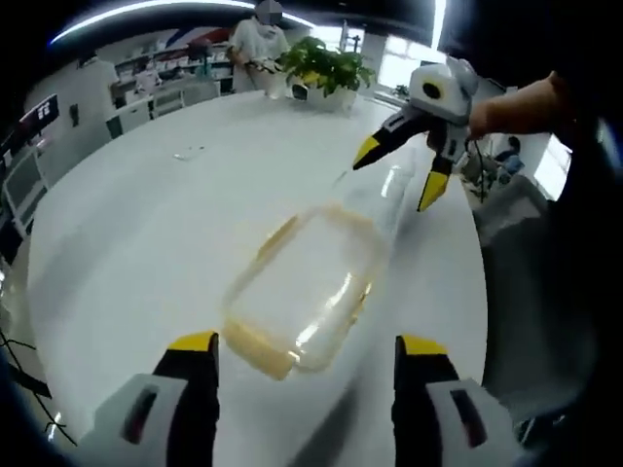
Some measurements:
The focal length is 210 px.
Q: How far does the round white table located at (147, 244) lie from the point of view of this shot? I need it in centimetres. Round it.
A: Looks like 20cm.
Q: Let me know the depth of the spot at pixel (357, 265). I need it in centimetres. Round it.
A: The depth is 22cm.
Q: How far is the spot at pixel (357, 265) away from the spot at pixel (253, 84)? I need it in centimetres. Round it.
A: About 147cm.
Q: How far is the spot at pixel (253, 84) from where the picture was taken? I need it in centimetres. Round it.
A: 108cm.
